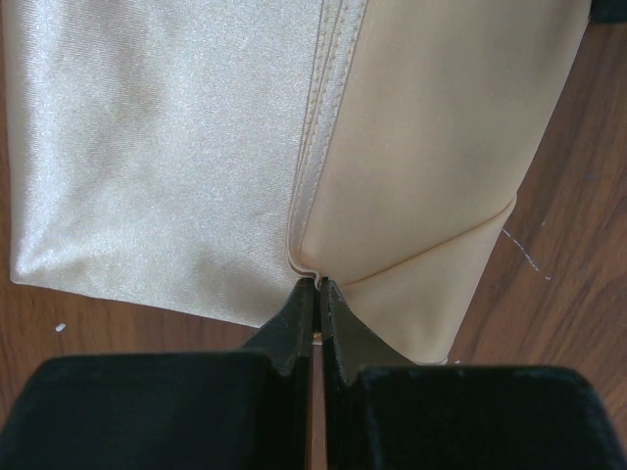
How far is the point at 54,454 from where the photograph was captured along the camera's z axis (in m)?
0.03

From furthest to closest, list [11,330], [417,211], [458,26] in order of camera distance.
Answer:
[11,330] → [417,211] → [458,26]

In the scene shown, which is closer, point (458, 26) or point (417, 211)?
point (458, 26)

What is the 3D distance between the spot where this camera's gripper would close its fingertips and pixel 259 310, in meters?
0.03

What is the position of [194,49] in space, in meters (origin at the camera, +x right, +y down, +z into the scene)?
(-0.040, -0.060, 0.120)

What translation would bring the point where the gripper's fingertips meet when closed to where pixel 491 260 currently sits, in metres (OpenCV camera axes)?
(0.069, -0.010, 0.003)

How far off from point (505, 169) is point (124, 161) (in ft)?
0.44

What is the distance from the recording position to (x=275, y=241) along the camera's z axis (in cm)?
14.4

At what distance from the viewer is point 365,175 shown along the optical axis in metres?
0.13

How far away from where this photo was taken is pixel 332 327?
0.311 feet

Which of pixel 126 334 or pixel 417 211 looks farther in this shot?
pixel 126 334

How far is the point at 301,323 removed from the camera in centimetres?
9.8

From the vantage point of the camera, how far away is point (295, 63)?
0.12 meters

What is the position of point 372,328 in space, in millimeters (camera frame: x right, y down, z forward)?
(20, 35, 154)

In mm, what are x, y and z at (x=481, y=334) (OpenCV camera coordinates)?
(69, 40, 166)

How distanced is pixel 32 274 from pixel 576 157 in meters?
0.21

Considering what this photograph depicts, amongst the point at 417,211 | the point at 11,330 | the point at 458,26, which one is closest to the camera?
the point at 458,26

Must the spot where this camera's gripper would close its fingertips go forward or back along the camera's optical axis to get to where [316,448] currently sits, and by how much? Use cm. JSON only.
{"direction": "forward", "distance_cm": 4.6}

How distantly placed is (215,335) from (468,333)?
11.0 cm

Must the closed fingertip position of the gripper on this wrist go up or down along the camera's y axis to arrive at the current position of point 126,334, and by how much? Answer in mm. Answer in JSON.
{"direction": "down", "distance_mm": 23}

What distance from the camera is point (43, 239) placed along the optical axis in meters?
0.14

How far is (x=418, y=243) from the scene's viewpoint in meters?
0.14

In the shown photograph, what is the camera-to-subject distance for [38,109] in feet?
0.41

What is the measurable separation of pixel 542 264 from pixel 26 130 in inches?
7.64

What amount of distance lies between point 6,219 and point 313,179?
0.12 meters

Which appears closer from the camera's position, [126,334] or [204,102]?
[204,102]

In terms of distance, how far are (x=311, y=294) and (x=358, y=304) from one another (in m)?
0.03
